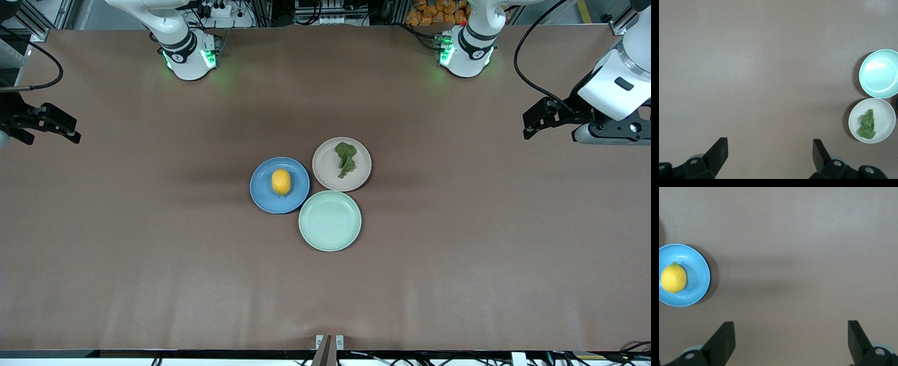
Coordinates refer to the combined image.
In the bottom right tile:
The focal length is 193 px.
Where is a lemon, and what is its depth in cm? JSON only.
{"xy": [673, 277], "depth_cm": 55.4}
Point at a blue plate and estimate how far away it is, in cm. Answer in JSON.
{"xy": [696, 273], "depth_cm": 60.5}
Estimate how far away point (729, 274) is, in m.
0.616
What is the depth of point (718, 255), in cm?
61.0
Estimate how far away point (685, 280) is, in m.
0.589
